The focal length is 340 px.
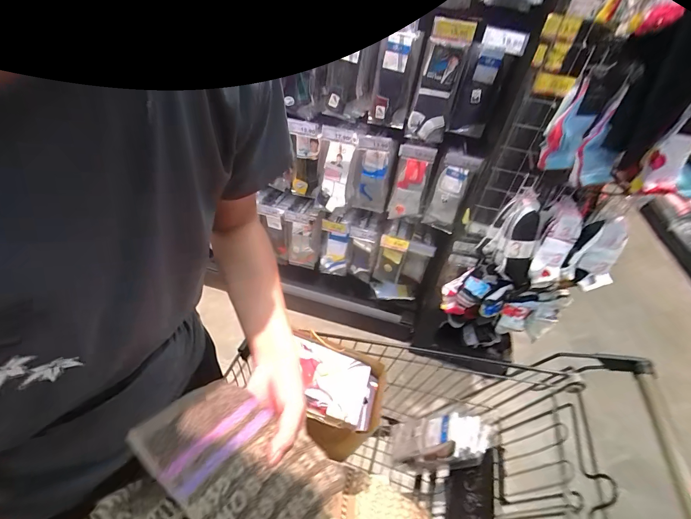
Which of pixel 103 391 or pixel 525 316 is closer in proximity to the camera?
pixel 103 391

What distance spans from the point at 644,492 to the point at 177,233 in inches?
65.42

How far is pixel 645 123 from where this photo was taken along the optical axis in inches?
27.86

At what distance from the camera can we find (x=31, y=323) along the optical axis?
8.71 inches

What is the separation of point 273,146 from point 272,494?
0.366m

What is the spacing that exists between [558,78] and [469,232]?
45.9 cm

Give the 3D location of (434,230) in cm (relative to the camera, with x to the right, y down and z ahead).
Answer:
(34.7, -11.2, 132.4)

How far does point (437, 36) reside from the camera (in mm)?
817

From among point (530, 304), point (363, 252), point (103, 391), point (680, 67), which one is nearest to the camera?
point (103, 391)

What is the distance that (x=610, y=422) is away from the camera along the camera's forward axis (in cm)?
127.5

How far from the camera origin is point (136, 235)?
253mm

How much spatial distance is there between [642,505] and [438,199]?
125.3 centimetres

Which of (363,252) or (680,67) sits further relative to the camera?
(363,252)

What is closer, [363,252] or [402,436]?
[402,436]

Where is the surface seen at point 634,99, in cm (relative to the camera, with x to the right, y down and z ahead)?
(57.9, -32.0, 67.6)

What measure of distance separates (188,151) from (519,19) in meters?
0.944

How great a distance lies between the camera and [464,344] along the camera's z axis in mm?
1418

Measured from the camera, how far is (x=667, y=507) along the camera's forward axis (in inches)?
42.66

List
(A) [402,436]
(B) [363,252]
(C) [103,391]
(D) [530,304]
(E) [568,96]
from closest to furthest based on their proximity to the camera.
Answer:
(C) [103,391] → (E) [568,96] → (A) [402,436] → (D) [530,304] → (B) [363,252]

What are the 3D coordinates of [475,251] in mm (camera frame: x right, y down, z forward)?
(422, -26, 1099)

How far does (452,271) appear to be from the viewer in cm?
119.7

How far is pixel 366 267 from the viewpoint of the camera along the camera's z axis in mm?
1432

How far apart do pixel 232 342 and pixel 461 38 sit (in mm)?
869
